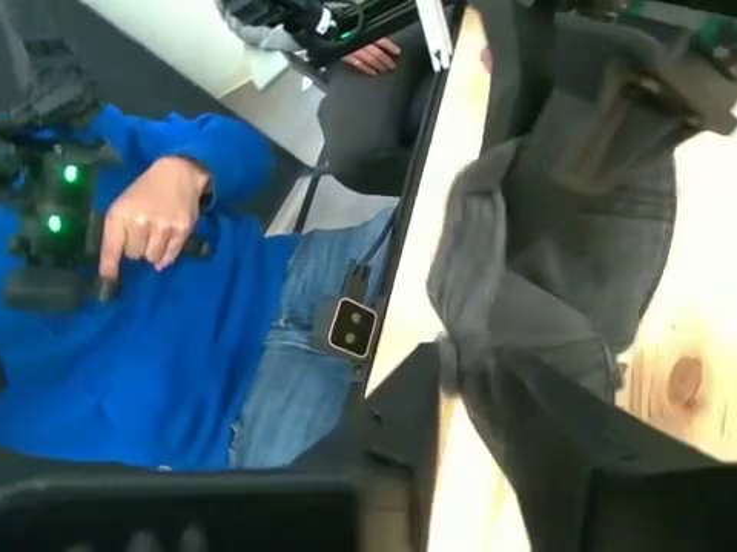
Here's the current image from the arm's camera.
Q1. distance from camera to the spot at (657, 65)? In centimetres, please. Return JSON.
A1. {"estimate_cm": 10.8}

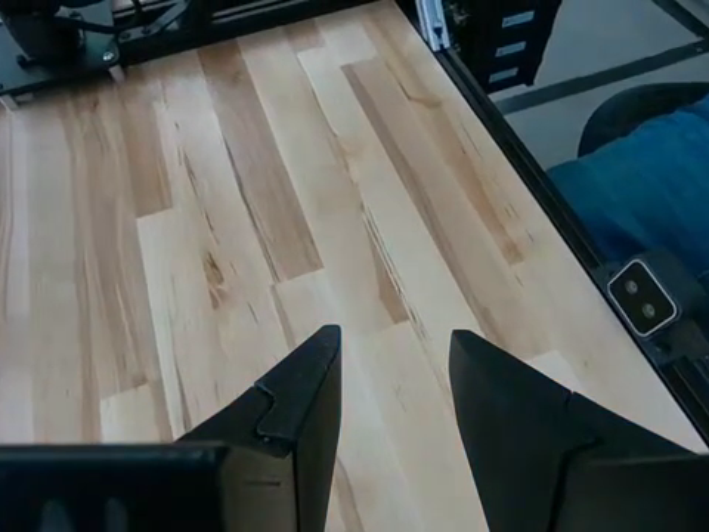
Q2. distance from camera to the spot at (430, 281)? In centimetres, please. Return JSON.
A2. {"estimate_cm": 36.1}

